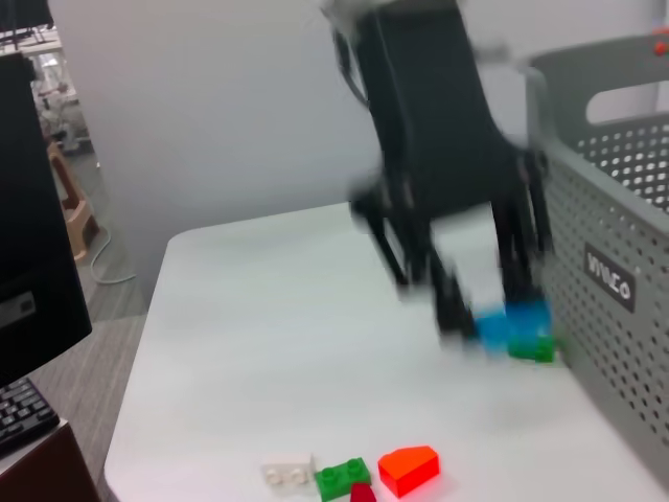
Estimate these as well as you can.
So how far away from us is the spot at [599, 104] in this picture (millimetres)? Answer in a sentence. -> Looking through the camera, the spot at [599, 104] is about 739 mm away.
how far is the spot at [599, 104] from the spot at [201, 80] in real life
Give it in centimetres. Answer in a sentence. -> The real-world distance between the spot at [201, 80] and the spot at [599, 104] is approximately 46 cm.
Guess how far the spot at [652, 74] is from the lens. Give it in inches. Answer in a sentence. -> The spot at [652, 74] sits 18 in from the camera.
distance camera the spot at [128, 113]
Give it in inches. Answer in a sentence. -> The camera is separated from the spot at [128, 113] by 29 in.
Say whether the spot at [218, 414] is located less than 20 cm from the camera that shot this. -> No
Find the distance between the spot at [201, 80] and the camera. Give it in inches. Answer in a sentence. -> The spot at [201, 80] sits 28 in from the camera.
